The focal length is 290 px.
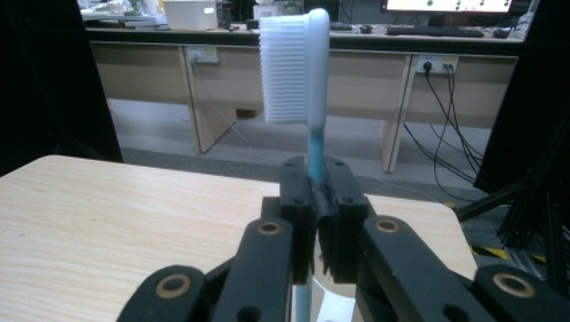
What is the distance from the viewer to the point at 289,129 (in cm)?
218.2

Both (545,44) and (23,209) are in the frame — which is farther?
(545,44)

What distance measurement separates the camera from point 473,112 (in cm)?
142.5

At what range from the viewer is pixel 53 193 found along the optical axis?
49.4 cm

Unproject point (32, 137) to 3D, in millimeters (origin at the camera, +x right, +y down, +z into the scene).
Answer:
(-1097, -102, 1264)

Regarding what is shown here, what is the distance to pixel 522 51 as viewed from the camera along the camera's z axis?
95.2 cm

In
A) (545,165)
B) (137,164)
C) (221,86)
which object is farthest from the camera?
(137,164)

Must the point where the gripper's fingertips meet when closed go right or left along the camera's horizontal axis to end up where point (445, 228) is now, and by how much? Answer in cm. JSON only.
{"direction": "right", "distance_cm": 22.4}

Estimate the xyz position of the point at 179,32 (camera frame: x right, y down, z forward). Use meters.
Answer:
(-0.422, -0.515, 1.169)

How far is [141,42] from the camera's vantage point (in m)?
1.241

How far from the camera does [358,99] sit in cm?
153.7

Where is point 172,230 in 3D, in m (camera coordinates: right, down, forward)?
(-0.161, 0.100, 0.419)

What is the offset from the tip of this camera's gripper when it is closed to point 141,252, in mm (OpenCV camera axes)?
(-197, 115, 271)

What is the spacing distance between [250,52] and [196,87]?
1.296 feet

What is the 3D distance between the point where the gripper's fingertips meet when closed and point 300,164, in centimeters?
1.1

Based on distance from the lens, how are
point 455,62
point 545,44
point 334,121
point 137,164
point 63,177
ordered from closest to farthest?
point 63,177, point 545,44, point 455,62, point 137,164, point 334,121

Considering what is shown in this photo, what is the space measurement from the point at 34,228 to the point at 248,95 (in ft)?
4.341

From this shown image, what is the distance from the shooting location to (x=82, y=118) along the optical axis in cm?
133.9

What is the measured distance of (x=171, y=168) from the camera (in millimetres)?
1729

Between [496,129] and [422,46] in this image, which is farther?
[496,129]

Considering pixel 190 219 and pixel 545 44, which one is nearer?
pixel 190 219

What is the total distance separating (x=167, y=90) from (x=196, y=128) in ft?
0.899

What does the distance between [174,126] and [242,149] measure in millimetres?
684

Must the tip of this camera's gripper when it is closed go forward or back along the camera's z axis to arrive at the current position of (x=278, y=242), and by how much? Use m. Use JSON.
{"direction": "back", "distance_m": 0.047}

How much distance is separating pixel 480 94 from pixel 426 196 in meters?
0.556

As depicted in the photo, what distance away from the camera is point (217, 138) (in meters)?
2.011

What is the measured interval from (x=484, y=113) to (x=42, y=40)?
78.16 inches
